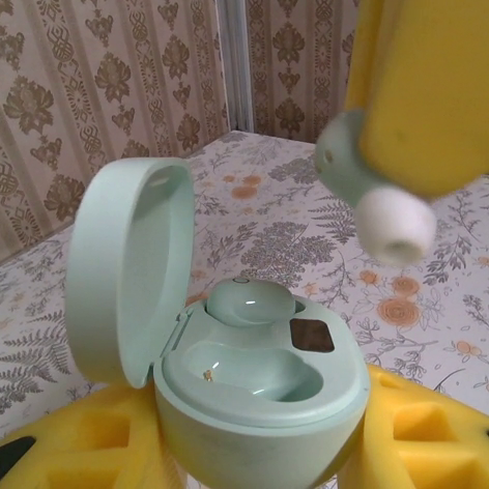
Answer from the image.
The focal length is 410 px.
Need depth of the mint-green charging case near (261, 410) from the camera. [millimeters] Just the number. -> 58
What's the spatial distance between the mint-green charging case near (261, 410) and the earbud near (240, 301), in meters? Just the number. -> 0.035
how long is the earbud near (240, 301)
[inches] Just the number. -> 0.8
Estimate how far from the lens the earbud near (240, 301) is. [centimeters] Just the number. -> 9.1
